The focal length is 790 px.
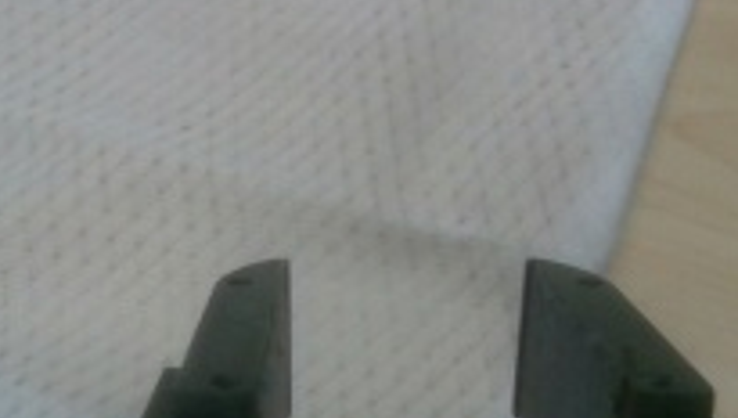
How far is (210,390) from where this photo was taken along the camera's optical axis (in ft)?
0.24

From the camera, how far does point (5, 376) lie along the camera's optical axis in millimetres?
174

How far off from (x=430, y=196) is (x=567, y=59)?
0.05 meters

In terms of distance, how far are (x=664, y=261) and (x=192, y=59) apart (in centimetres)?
12.6

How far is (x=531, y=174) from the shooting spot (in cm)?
18.7

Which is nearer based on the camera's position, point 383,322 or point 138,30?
point 383,322

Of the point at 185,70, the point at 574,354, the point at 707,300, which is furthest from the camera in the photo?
the point at 185,70

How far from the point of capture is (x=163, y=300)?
0.588 feet

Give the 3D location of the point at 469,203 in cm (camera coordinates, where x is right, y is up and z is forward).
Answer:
(2.3, 0.1, 18.5)

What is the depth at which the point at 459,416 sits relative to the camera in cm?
16.5

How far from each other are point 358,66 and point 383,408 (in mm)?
87

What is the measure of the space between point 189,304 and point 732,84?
139 mm

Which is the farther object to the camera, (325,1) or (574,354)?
(325,1)

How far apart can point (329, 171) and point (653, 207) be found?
7.5 centimetres

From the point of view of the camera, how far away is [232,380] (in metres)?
0.07

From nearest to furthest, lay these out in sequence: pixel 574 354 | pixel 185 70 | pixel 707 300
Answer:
pixel 574 354 → pixel 707 300 → pixel 185 70

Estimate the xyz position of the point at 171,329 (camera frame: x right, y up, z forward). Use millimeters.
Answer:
(-46, -28, 176)

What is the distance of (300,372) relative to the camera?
0.560 ft

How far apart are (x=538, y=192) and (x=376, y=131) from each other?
0.136 feet

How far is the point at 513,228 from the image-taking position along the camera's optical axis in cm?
18.1

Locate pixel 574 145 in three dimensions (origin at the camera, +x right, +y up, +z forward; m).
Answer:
(0.048, 0.015, 0.189)

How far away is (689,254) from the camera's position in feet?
0.58

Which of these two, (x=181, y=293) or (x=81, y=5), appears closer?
(x=181, y=293)
